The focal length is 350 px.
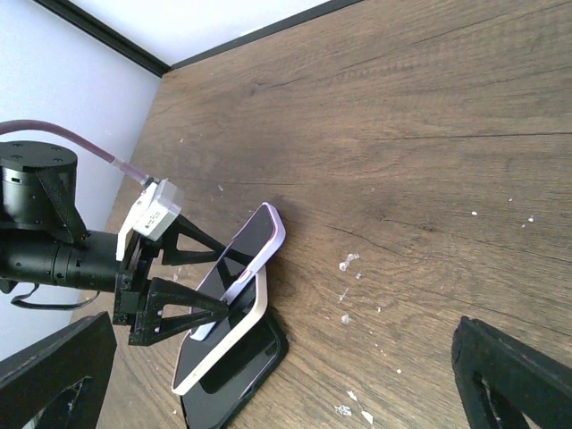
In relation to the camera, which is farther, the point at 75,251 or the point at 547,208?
the point at 75,251

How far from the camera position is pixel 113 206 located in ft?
2.400

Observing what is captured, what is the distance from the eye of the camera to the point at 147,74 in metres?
0.814

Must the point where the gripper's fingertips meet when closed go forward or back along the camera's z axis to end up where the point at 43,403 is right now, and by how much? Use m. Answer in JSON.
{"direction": "back", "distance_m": 0.026}

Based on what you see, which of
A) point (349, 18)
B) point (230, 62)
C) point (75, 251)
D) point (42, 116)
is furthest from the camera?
point (42, 116)

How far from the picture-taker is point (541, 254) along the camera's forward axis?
0.677 feet

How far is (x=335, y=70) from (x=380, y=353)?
291mm

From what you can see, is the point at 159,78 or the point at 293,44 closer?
the point at 293,44

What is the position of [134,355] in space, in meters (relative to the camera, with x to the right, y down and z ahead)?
(-0.215, 0.202, 0.496)

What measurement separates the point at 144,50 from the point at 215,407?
0.753 metres

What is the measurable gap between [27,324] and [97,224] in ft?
0.802

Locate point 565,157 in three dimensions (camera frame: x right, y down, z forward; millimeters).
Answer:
(173, -35, 213)

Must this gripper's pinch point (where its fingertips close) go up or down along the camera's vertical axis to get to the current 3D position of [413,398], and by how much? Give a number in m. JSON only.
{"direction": "down", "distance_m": 0.088}

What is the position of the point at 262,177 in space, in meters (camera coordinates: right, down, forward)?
(-0.026, -0.044, 0.415)

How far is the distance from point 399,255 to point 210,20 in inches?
20.92

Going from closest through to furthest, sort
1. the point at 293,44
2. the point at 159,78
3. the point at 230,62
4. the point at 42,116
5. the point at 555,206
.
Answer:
the point at 555,206, the point at 293,44, the point at 230,62, the point at 42,116, the point at 159,78

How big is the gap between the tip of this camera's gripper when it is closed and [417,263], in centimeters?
18.8

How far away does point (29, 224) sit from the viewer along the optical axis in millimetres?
271

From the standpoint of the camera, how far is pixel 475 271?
8.98 inches

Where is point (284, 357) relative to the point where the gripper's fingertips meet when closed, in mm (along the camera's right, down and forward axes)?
(-1, 95, 218)

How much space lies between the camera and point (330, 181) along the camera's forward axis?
1.113ft

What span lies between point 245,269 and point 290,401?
12.2 cm

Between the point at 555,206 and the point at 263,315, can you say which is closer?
the point at 555,206

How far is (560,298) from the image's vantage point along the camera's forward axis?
194 millimetres

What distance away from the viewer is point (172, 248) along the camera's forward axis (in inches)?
15.15

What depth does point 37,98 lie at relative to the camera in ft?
2.233

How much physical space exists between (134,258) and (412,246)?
23.6 cm
